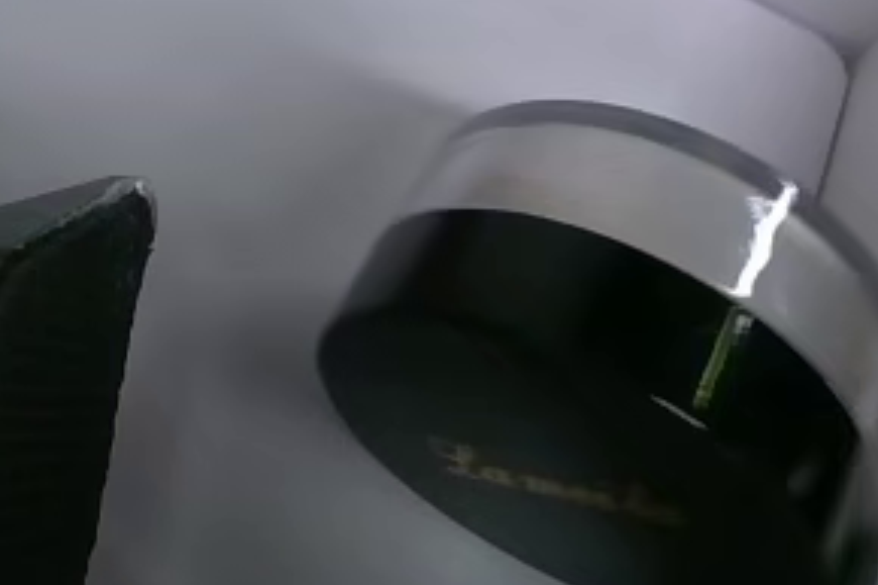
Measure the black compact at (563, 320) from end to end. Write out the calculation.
Actual span ≈ 4.9 cm
Edge pixels: (386, 232), (857, 468)
Apparent span = √((857 - 386)² + (468 - 232)²) = 527 px
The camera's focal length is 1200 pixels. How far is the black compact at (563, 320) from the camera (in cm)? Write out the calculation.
Depth = focal length × actual span / apparent span = 1200 × 4.9 / 527 = 11.2 cm
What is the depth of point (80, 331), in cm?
8.4
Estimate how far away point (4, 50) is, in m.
0.16
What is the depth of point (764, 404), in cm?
10.3
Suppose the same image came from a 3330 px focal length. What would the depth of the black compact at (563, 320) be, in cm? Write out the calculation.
Depth = focal length × actual span / apparent span = 3330 × 4.9 / 527 = 31.0 cm
